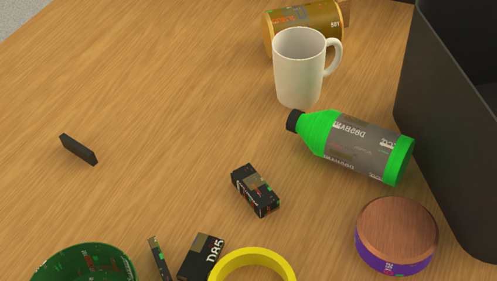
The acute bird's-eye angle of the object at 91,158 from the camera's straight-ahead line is 49 deg.
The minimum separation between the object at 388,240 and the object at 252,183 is 9 cm.
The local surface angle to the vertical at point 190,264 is 90 deg.
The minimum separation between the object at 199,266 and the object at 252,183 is 5 cm.
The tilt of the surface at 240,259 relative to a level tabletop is 90 deg.
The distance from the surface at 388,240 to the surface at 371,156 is 10 cm.
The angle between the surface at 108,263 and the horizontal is 82 deg.
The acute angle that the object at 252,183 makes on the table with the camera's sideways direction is 58 deg.
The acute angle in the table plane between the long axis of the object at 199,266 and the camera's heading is 25 deg.
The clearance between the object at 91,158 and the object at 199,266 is 18 cm.
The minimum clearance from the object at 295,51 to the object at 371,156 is 3 cm.
